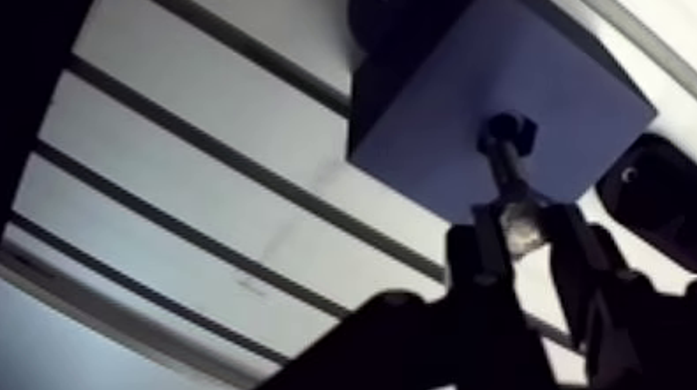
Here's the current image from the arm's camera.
Measure how far the matte blue block at pixel (438, 92) and the glossy black oblong holder at pixel (678, 205) are from each other. (Unit: inches) Around 6 inches
Find the real distance, not the image one, between the surface at (143, 313) and the surface at (256, 205). (Unit: inches) Around 4 inches
what's the real distance the surface at (660, 246) to the surface at (106, 83)
(Unit: inches) Around 11 inches
depth from camera for the matte blue block at pixel (438, 92)
(Unit: inches) Around 8 inches
What depth would a depth sensor at the camera report for the glossy black oblong holder at pixel (678, 205) (inches)? Around 11 inches
